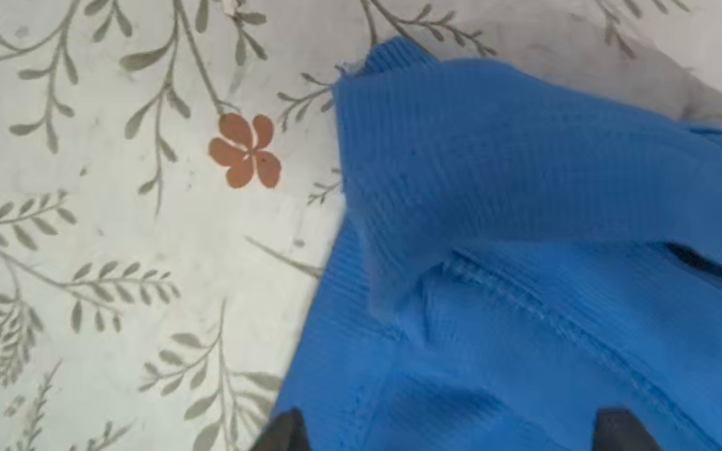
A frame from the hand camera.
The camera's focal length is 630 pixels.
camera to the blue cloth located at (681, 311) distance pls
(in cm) Close to 13.8 centimeters.
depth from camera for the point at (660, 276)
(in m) Depth: 0.139 meters.
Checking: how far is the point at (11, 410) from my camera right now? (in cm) About 19.1 centimeters from the camera.
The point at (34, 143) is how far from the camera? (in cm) About 17.2 centimeters.
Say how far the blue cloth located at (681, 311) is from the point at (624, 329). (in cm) 1.3 centimeters
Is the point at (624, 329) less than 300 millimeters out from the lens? Yes
